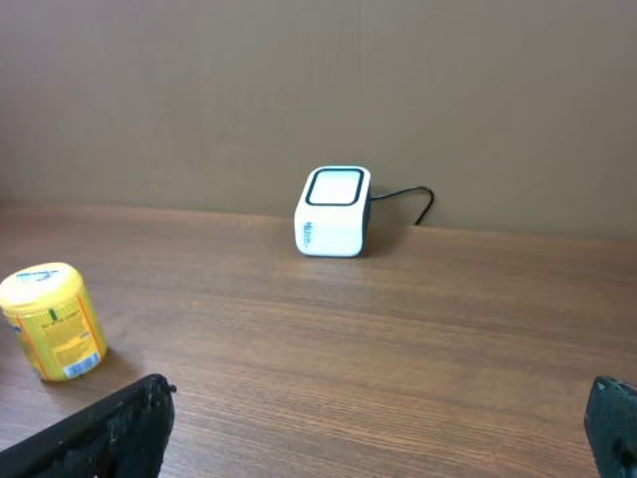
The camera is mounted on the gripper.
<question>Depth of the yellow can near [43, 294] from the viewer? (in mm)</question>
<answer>337 mm</answer>
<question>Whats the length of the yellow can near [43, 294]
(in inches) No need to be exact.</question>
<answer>4 in</answer>
